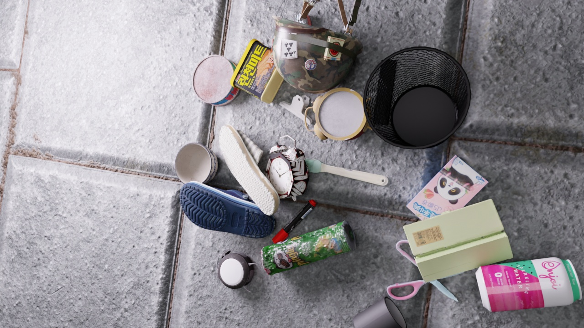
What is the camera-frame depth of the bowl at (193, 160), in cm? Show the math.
Opposite edges: (174, 163), (218, 163)
Real span parallel to the image plane ≈ 11.6 cm
Span in the image = 218 − 174 = 44 px
Focal length ≈ 420 px
Distance from the camera = focal length × real span / span in the image = 420 × 11.6 / 44 = 110.7 cm
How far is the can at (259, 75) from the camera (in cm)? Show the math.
Opposite edges: (270, 48), (247, 93)
Real span parallel to the image plane ≈ 12.7 cm
Span in the image = √((270 − 247)² + (93 − 48)²) = 51 px
Distance from the camera = focal length × real span / span in the image = 420 × 12.7 / 51 = 104.6 cm
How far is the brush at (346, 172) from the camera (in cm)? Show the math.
Opposite edges: (306, 165), (388, 180)
Real span parallel to the image plane ≈ 19.8 cm
Span in the image = √((388 − 306)² + (180 − 165)²) = 83 px
Distance from the camera = focal length × real span / span in the image = 420 × 19.8 / 83 = 100.2 cm
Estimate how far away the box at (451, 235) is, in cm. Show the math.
Opposite edges: (413, 255), (503, 226)
Real span parallel to the image plane ≈ 19.5 cm
Span in the image = √((503 − 413)² + (255 − 226)²) = 95 px
Distance from the camera = focal length × real span / span in the image = 420 × 19.5 / 95 = 86.2 cm
